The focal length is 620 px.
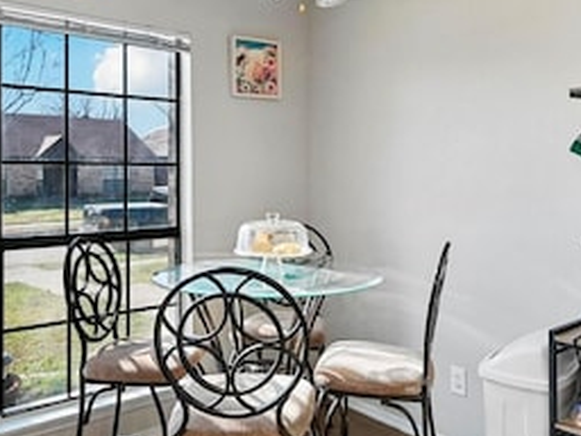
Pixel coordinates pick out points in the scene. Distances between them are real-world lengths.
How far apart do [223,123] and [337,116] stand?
0.67 meters

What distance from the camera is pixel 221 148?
134 inches

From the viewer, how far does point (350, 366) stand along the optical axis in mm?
2367

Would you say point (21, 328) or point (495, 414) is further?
point (21, 328)

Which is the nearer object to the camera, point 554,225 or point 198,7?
point 554,225

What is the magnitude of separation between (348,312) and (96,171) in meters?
1.60

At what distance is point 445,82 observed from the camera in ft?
9.77

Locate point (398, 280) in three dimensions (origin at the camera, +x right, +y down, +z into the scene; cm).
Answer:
(57, 32, 329)

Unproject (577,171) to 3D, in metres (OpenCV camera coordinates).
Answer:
(1.15, -0.19, 2.48)

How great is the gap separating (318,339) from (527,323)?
914 mm

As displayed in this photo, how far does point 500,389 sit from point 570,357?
0.27 m

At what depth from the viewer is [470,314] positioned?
2920 millimetres

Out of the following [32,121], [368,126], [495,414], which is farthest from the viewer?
[368,126]

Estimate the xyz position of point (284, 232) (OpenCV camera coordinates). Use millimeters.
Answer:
(-23, 54, 2700)

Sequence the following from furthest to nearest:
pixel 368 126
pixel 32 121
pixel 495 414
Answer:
pixel 368 126 > pixel 32 121 > pixel 495 414

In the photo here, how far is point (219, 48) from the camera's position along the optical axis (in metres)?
3.35

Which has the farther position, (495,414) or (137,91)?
(137,91)

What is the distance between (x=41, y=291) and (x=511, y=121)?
7.52 feet

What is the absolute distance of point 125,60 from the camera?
10.3ft

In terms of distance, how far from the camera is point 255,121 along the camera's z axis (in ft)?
11.6

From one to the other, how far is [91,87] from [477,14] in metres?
1.89

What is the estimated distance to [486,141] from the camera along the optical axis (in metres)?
2.81

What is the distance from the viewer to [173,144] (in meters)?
3.36
